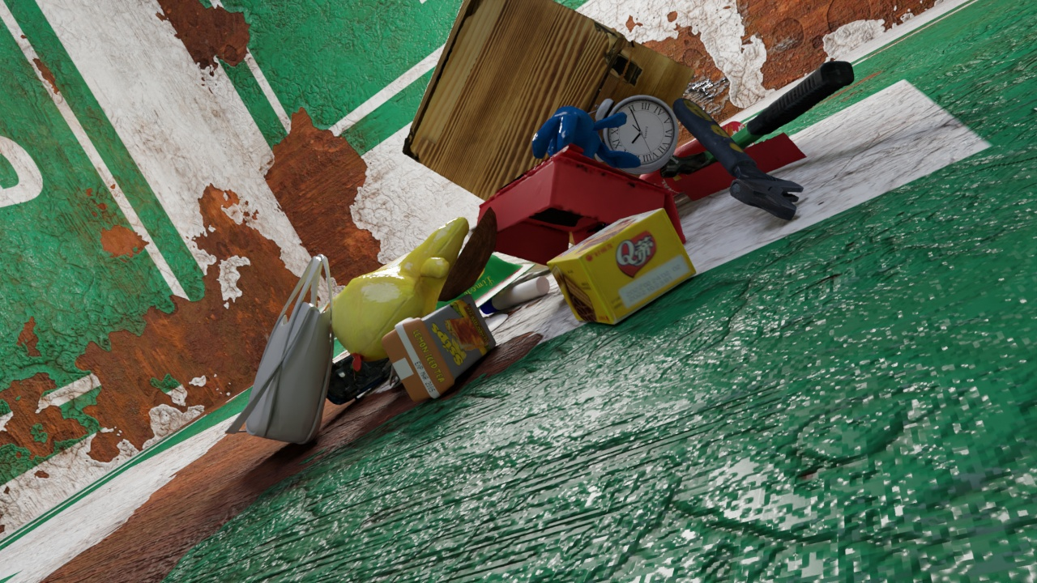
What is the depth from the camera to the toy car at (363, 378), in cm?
95.2
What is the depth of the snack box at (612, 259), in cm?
62.5
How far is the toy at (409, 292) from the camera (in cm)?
81.8
